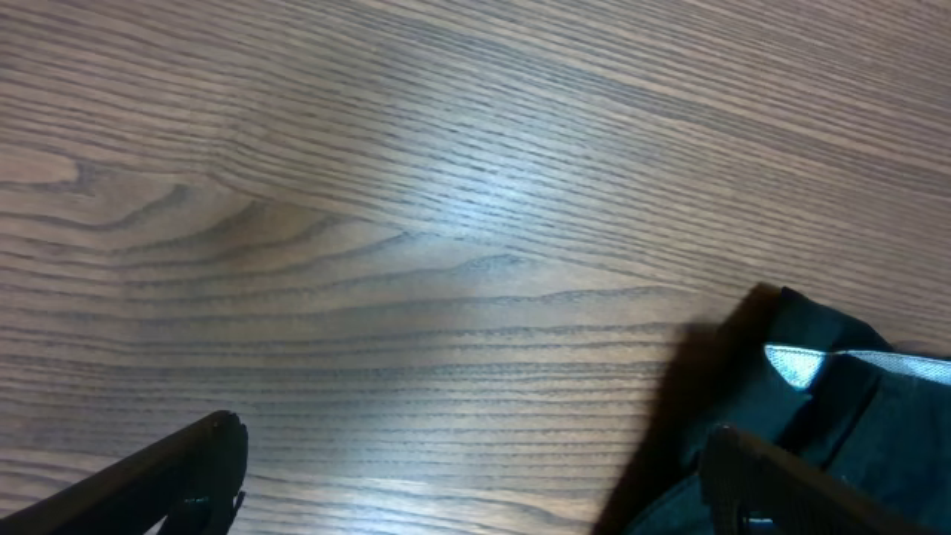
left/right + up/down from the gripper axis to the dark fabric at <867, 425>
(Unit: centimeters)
20.4 to the right and 11.1 down
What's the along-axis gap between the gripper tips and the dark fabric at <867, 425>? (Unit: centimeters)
11.8
